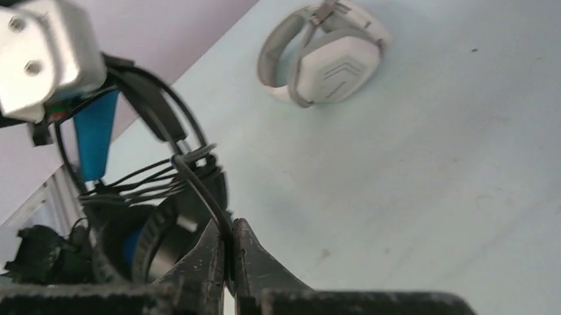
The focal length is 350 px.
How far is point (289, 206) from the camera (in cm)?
48.8
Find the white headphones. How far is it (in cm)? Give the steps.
Pixel: (336, 61)
Edges: (282, 100), (360, 7)
Span in pixels = √((360 − 282)² + (100 − 7)²) = 121 px
Physical span ≈ 16.1 cm
Depth = focal length × physical span ÷ span in pixels = 350 × 16.1 ÷ 121 = 46.6 cm
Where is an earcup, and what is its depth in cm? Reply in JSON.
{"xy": [110, 264], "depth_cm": 30.8}
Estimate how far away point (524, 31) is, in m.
0.437
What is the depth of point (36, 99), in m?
0.164
